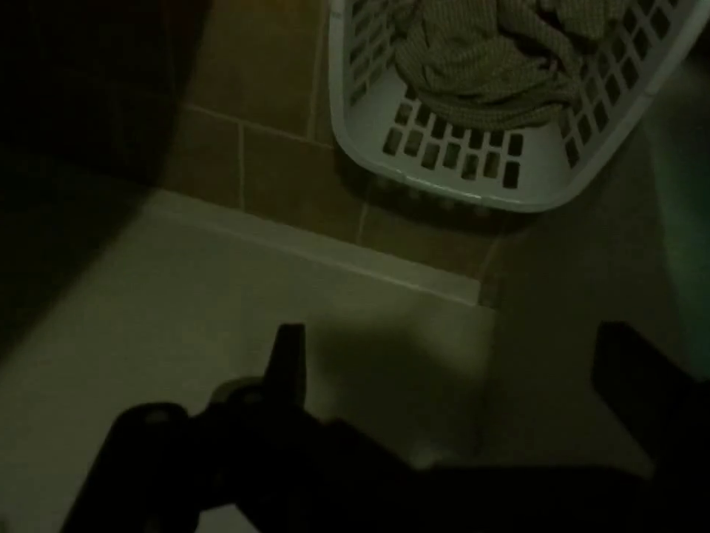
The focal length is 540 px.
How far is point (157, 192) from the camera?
4.060 feet

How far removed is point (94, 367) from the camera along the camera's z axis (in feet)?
3.21

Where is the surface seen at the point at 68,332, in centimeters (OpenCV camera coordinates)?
(-53.6, 12.4, 101.1)

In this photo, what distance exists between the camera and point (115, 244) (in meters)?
1.15

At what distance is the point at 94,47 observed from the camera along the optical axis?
100.8 cm

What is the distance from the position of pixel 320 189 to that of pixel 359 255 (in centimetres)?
17.5

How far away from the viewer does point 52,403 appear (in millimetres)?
927

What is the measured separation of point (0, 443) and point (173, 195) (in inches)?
23.43

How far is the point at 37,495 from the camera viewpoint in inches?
33.13

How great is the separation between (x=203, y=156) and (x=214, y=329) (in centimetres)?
36.1

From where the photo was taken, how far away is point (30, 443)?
885 mm

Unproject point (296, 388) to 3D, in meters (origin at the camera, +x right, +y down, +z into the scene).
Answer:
(-0.014, 0.029, 0.131)

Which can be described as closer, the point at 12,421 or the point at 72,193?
the point at 12,421

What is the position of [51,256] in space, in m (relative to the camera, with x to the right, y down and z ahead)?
(-0.622, -0.020, 1.108)

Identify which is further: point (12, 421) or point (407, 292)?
point (407, 292)

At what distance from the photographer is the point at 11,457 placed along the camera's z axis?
0.87m

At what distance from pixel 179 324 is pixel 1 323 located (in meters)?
0.32

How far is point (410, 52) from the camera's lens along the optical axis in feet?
2.64

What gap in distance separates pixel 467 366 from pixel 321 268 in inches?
14.57

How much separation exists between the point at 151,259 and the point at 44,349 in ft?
0.87
